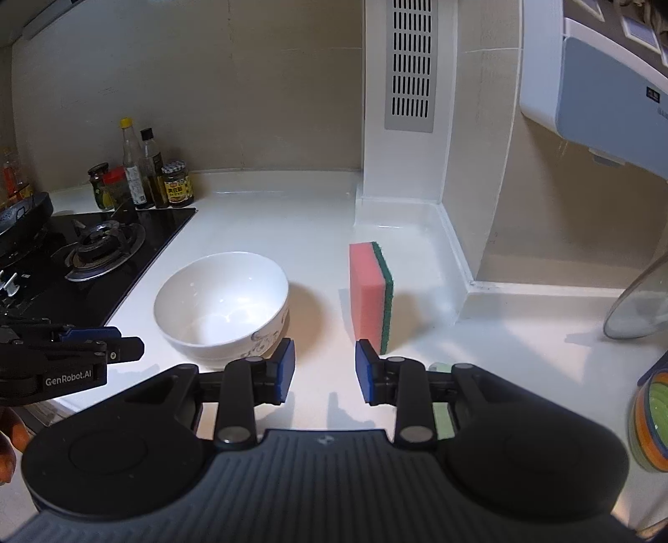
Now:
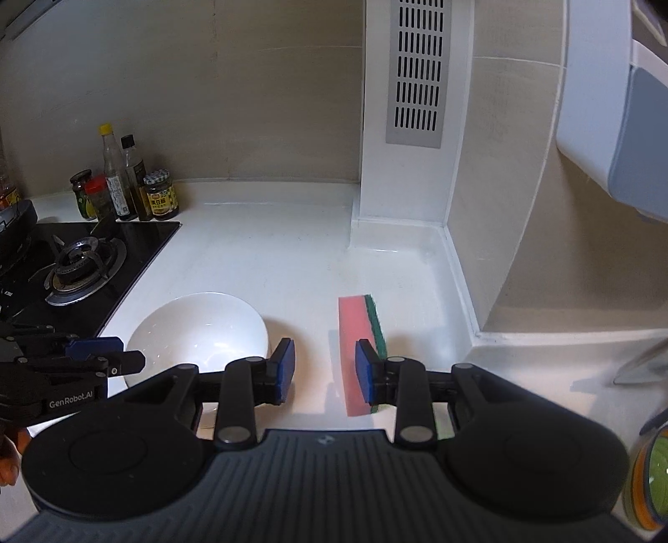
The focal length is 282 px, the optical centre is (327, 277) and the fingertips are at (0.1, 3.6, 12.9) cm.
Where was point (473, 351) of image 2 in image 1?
[469, 297]
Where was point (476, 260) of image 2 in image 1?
[466, 221]
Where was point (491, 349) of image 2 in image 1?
[485, 296]
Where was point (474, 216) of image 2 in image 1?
[463, 186]
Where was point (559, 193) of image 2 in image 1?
[527, 149]
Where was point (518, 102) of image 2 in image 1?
[491, 84]
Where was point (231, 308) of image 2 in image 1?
[253, 264]
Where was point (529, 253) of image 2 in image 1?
[507, 202]
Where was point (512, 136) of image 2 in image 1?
[488, 114]
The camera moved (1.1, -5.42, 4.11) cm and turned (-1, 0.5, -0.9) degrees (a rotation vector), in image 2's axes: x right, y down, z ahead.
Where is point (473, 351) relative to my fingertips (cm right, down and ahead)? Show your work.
In image 1: (469, 297)
Lens distortion: too large to triangulate
Estimated depth ≈ 25.6 cm
Right of the camera ≈ 15.0 cm
Down from the camera ≈ 7.6 cm
From the fingertips = (right, down, depth) - fingertips = (15.0, 7.6, 25.6) - (0.1, 3.6, 12.9) = (14.9, 4.0, 12.7) cm
If I closed now, would that point be between the fingertips? no
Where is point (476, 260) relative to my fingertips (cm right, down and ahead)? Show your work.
In image 1: (466, 221)
Lens distortion: too large to triangulate
Estimated depth ≈ 28.9 cm
Right of the camera ≈ 17.0 cm
Down from the camera ≈ -1.9 cm
From the fingertips = (right, down, depth) - fingertips = (17.0, -1.9, 28.9) - (0.1, 3.6, 12.9) = (16.9, -5.5, 16.0) cm
If I closed now, would that point be between the fingertips? no
